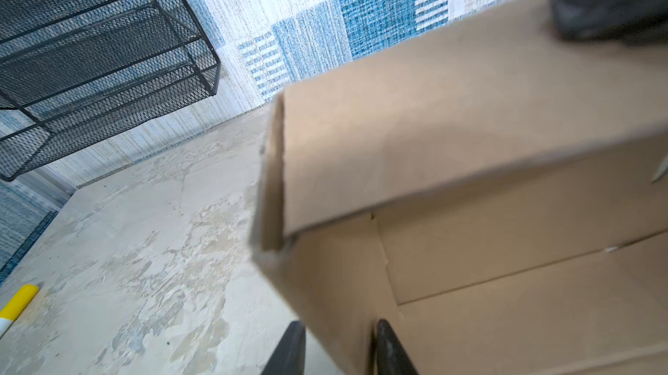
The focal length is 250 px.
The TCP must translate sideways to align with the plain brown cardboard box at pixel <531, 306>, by 10.8 centimetres to the right.
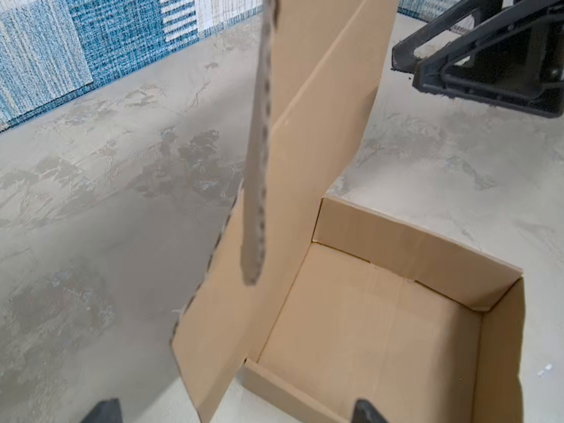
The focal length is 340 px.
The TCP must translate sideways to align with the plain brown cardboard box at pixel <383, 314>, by 12.2 centimetres to the right.
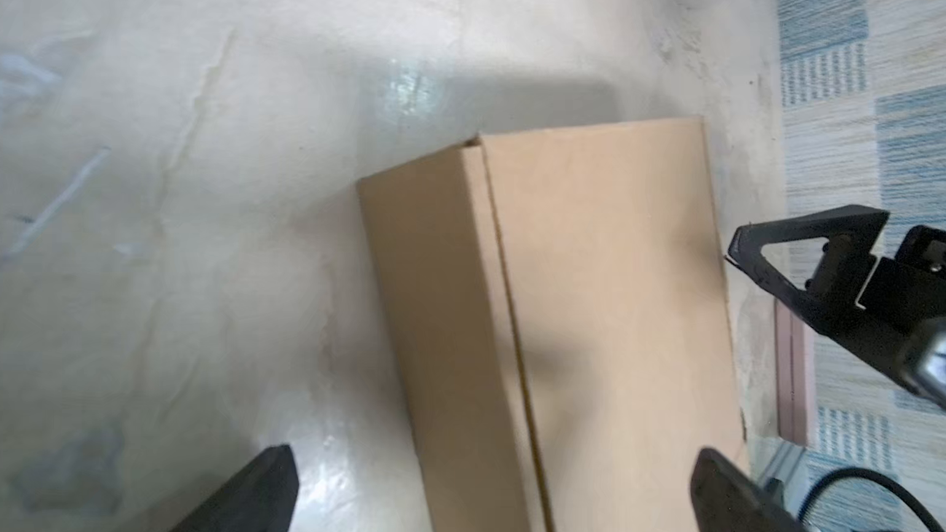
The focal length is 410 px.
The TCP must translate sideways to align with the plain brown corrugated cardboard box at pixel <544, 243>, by 1.2 centimetres to the right.
